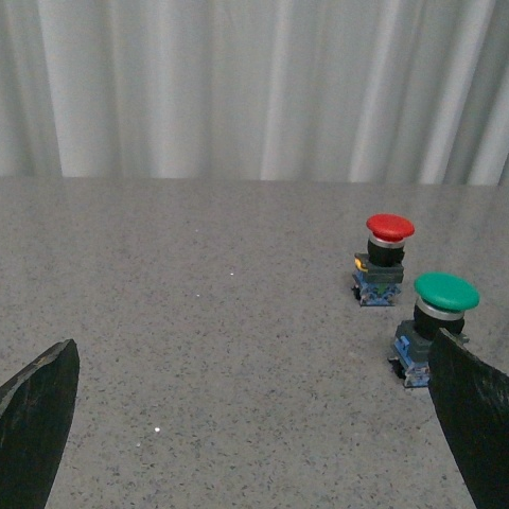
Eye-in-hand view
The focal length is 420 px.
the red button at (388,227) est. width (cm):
3.7
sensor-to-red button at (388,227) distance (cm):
34.7
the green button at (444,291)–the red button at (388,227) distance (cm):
9.2
